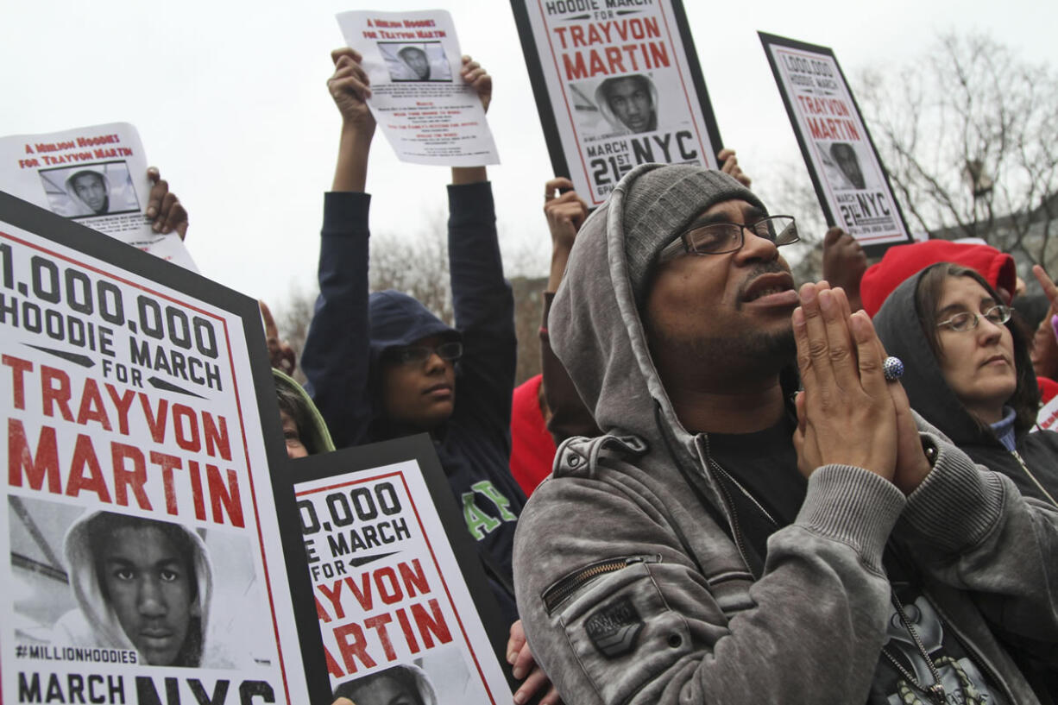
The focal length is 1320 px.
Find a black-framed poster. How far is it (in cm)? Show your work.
Position in the image: (836, 144)
Endpoints: (785, 38), (884, 248)
Span in the image = √((884 − 785)² + (248 − 38)²) = 232 px
Real span ≈ 42.3 cm
Depth = focal length × real span / span in the image = 1320 × 42.3 / 232 = 240.7 cm
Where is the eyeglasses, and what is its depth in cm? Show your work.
Position in the image: (729, 237)
Endpoints: (661, 250), (796, 225)
Span in the image = √((796 − 661)² + (250 − 225)²) = 137 px
Real span ≈ 15.5 cm
Depth = focal length × real span / span in the image = 1320 × 15.5 / 137 = 149.3 cm
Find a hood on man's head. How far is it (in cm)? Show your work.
Position in the image: (624, 285)
Endpoints: (599, 426), (664, 166)
Span in the image = √((664 − 599)² + (426 − 166)²) = 268 px
Real span ≈ 31.0 cm
Depth = focal length × real span / span in the image = 1320 × 31.0 / 268 = 152.7 cm
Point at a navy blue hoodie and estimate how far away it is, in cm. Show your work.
Position in the image: (410, 322)
Endpoints: (359, 195), (514, 617)
Span in the image = √((514 − 359)² + (617 − 195)²) = 450 px
Real span ≈ 67.9 cm
Depth = focal length × real span / span in the image = 1320 × 67.9 / 450 = 199.2 cm
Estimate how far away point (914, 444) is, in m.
1.36
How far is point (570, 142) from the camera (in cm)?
212.7
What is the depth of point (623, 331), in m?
1.50
